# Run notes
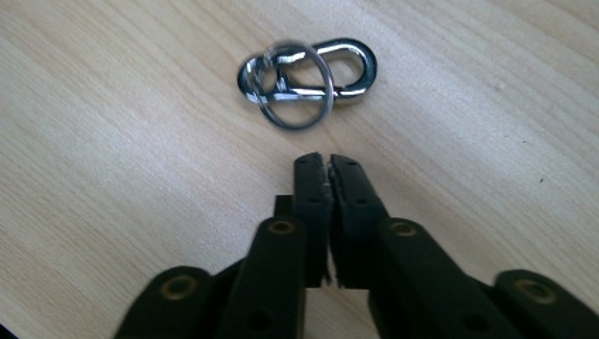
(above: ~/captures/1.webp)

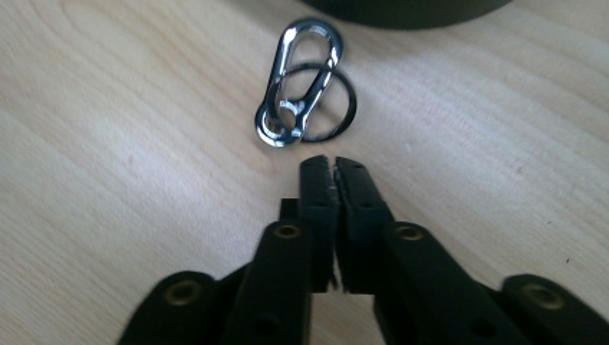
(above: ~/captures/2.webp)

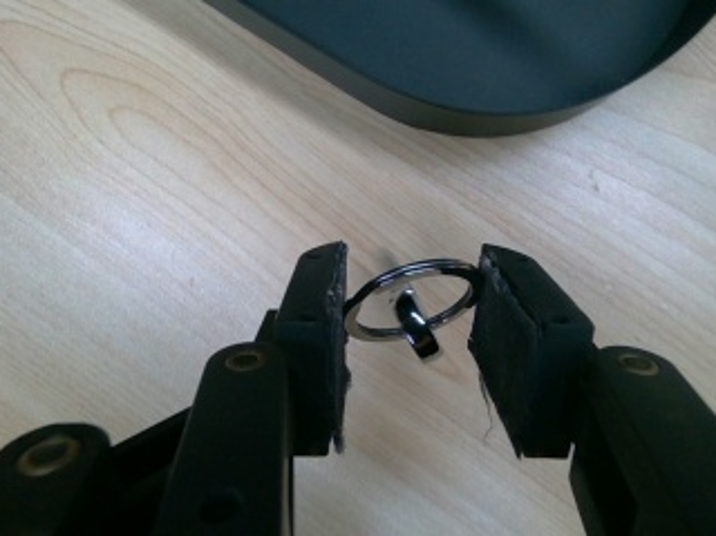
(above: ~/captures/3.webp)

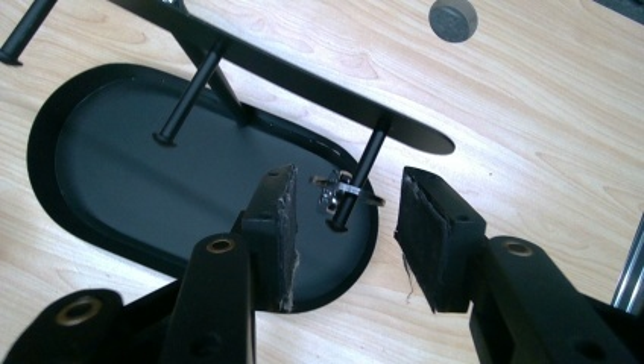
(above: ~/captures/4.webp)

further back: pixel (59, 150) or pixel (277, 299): pixel (59, 150)
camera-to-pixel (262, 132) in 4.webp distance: 30.4 cm
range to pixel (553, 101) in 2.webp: 11.4 cm
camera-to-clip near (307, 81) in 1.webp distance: 11.3 cm
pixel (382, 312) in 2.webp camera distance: 7.0 cm
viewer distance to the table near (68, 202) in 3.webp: 17.3 cm
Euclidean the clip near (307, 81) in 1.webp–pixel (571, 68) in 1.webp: 9.4 cm
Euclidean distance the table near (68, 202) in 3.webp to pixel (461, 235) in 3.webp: 13.8 cm
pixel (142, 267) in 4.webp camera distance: 29.0 cm
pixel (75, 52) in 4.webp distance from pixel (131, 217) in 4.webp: 16.2 cm
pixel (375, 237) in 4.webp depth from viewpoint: 29.5 cm
